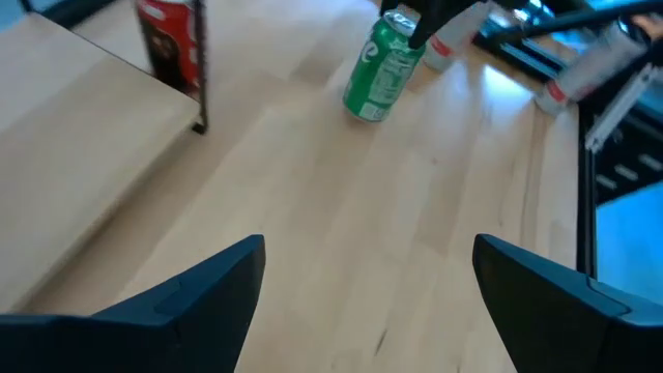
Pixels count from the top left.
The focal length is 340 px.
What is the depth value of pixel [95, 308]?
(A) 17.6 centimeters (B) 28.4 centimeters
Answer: B
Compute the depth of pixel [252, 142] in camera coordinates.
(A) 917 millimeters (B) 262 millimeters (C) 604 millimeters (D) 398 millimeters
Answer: D
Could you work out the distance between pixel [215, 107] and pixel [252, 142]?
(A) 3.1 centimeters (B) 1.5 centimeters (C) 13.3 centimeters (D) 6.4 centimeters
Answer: D
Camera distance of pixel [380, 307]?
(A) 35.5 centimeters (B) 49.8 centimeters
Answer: A
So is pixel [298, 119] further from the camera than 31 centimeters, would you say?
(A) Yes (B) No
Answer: A
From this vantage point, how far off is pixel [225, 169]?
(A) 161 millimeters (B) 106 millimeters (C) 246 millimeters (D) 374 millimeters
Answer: D
